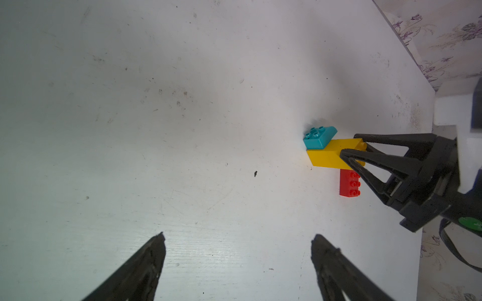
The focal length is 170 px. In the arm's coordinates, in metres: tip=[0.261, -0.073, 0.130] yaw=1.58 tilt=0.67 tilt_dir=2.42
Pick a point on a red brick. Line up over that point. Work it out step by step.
Red brick: pixel (348, 183)
Where the gripper would land: (190, 194)
Error right in the image ≈ 0.302 m
Error up in the image ≈ -0.013 m (as if seen from straight overhead; perspective puts the point's pixel above the landing spot)
Image right, in the arm's axes = (cos(yaw), sin(yaw)) = (cos(1.58), sin(1.58)) = (-0.009, 1.000)
Image up, in the arm's axes = (-sin(yaw), cos(yaw)) = (-1.000, -0.009)
Move = error right · image right + error up · image up = 0.302 · (-0.009, 1.000) + (-0.013) · (-1.000, -0.009) = (0.010, 0.302) m
New position = tip + move = (0.261, -0.073) + (0.010, 0.302) = (0.271, 0.229) m
Distance to move = √(0.010² + 0.302²) = 0.302 m
Lined up to begin with (within 0.02 m)? 0.302 ≥ 0.02, so no
